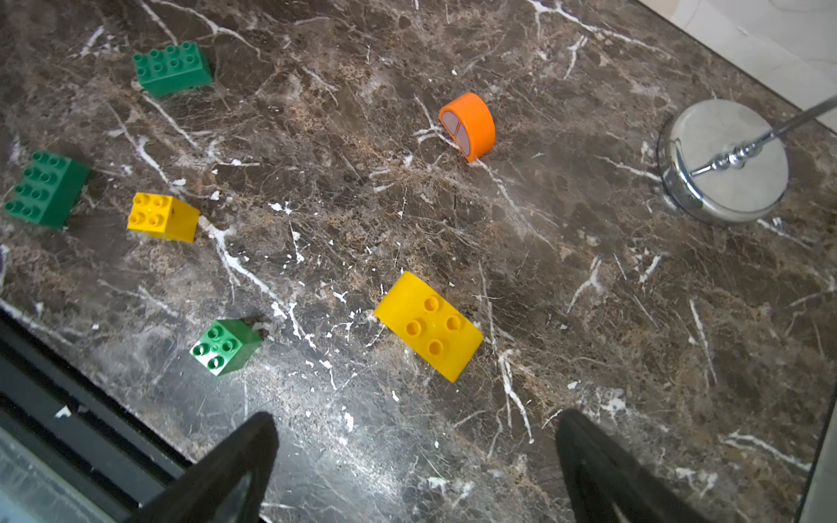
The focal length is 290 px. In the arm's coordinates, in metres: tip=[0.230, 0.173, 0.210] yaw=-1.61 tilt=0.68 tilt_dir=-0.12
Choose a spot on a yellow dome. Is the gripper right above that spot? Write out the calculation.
Yellow dome: at (428, 327)
Where the gripper would land: (404, 361)
Error right in the picture ≈ 0.010 m
Error up in the picture ≈ 0.030 m
Picture right, in the arm's axes = (cos(yaw), sin(yaw)) = (cos(-1.61), sin(-1.61)) = (-0.039, -0.999)
Picture up, in the arm's axes = (-sin(yaw), cos(yaw)) = (0.999, -0.039)
Move = error right × picture right + error up × picture up = 0.010 × (-0.039, -0.999) + 0.030 × (0.999, -0.039) = (0.030, -0.011) m
Target = tip + move = (0.230, 0.173) + (0.030, -0.011) = (0.260, 0.162) m
Distance to move = √(0.030² + (-0.011)²) = 0.032 m
Lined up (within 0.02 m)? 0.032 ≥ 0.02, so no
